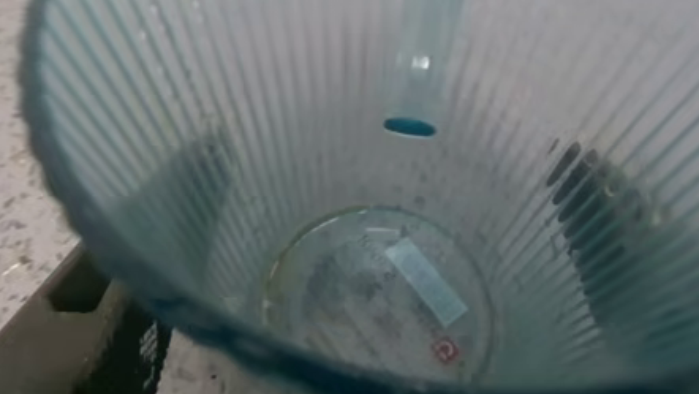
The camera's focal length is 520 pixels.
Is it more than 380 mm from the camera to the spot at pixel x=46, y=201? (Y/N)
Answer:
N
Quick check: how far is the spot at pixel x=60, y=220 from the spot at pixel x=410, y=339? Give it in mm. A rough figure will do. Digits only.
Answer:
110
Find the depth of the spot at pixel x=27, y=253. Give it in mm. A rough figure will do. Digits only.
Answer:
149
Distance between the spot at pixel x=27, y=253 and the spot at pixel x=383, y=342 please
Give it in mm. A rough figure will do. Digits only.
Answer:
106
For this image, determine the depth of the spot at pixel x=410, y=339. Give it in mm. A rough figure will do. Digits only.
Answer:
139
